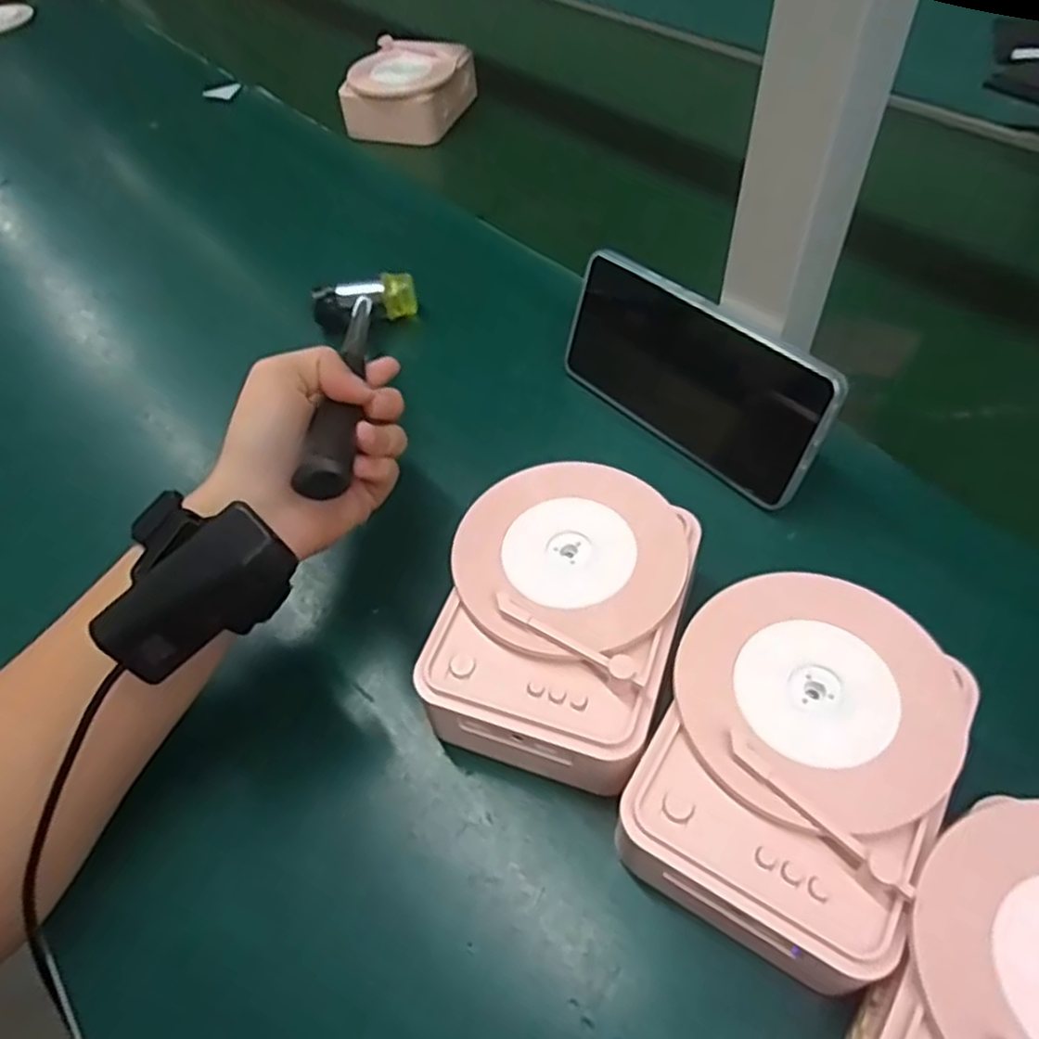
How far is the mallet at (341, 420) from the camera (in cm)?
39.7
